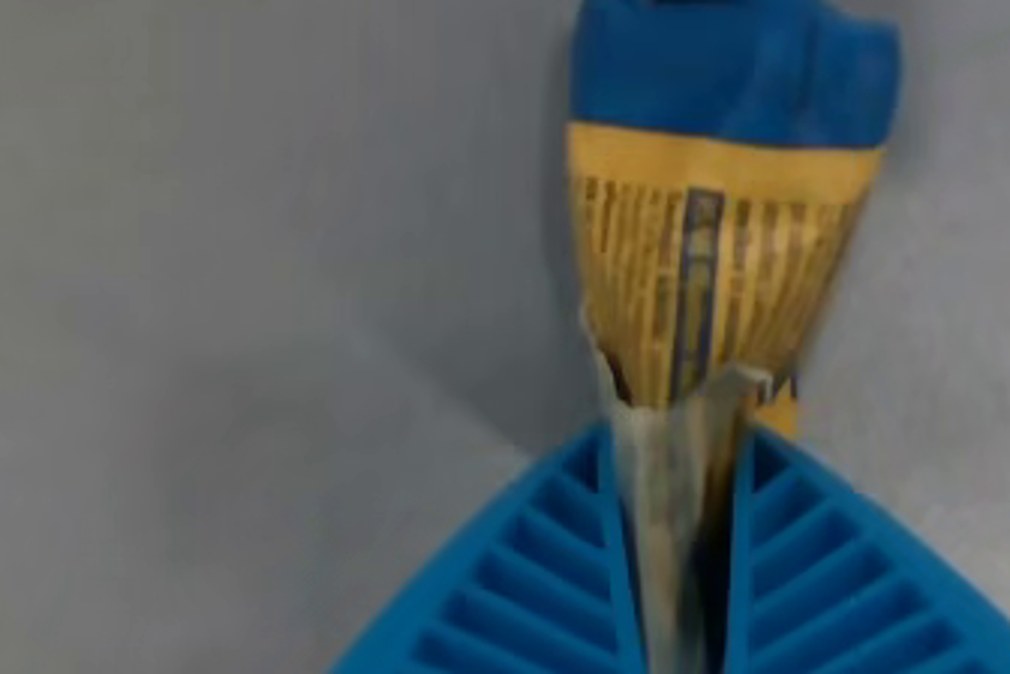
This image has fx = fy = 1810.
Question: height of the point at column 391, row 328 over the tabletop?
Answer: about 0.0 inches

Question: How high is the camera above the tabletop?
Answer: about 7.8 inches

